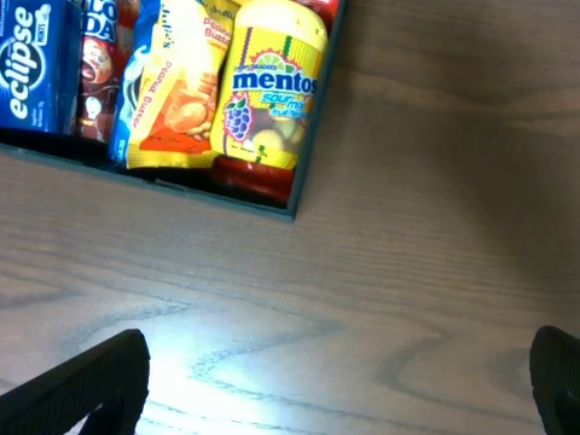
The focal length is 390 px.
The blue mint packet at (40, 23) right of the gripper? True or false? False.
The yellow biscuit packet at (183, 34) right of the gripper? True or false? False.
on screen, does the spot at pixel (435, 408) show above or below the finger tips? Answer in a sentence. In the photo, the spot at pixel (435, 408) is below the finger tips.
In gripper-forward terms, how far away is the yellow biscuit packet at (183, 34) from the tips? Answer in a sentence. Along where the gripper points, the separation between its tips and the yellow biscuit packet at (183, 34) is 16.4 cm.
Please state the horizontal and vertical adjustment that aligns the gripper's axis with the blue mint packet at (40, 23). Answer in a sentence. Aligning the claw with the blue mint packet at (40, 23) in the gripper's own frame takes 16.8 cm left and 7.9 cm up.
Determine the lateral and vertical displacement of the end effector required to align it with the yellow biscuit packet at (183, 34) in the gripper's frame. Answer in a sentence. In the gripper frame, pointing the fingers straight at the yellow biscuit packet at (183, 34) calls for a shift of 8.4 cm left and 7.3 cm up.
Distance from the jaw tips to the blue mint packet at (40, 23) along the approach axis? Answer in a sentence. Along the gripper's pointing direction, the blue mint packet at (40, 23) lies ahead of the fingertips by 17.3 cm.
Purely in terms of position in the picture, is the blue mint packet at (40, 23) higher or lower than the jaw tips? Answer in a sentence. The blue mint packet at (40, 23) is higher in the picture.
